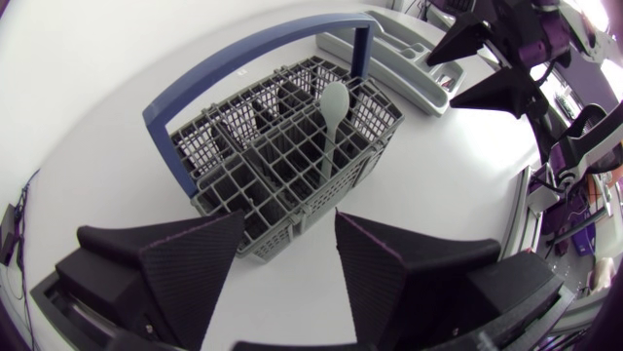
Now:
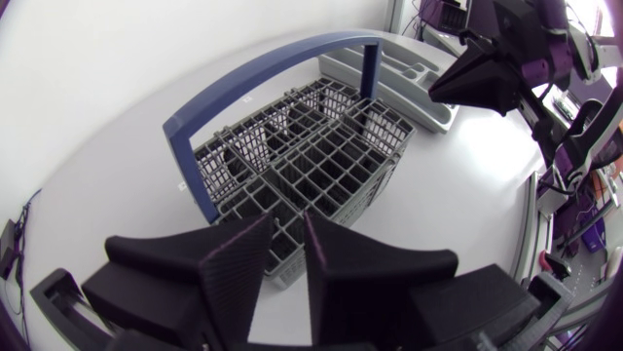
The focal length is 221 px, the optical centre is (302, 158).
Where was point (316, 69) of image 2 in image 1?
[313, 44]
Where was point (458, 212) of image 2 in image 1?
[446, 199]
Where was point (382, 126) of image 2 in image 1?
[370, 109]
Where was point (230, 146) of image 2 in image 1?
[215, 123]
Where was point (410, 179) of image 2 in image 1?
[399, 162]
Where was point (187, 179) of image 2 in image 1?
[166, 161]
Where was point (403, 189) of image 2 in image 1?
[391, 171]
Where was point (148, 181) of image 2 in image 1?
[141, 156]
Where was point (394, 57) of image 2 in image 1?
[394, 35]
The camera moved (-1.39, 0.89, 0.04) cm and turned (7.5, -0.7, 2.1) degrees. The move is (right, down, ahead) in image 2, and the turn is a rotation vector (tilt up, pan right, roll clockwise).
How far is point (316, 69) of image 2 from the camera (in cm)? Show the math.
In image 1: (313, 44)
Lens distortion: too large to triangulate
Depth by eye: about 54.3 cm
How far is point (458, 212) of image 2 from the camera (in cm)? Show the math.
In image 1: (446, 199)
Lens distortion: too large to triangulate
Depth by eye: about 28.3 cm
